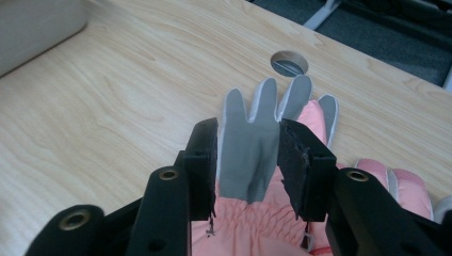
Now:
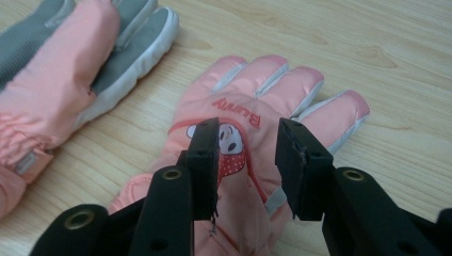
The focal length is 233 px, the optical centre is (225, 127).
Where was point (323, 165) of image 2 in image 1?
on the gripper
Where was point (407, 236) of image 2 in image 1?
on the gripper
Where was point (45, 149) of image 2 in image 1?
out of view
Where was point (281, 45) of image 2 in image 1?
hidden
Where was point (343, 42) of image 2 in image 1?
hidden
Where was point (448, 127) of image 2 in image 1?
out of view
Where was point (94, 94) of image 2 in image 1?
hidden
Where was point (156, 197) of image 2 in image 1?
on the gripper
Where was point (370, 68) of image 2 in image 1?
hidden
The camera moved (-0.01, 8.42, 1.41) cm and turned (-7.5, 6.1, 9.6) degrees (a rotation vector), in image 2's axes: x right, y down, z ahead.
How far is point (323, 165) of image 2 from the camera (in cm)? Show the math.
In image 1: it moves with the camera, so can't triangulate
Estimated depth ≈ 7.2 cm
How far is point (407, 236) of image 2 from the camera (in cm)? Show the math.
In image 1: it moves with the camera, so can't triangulate
Estimated depth ≈ 4.7 cm
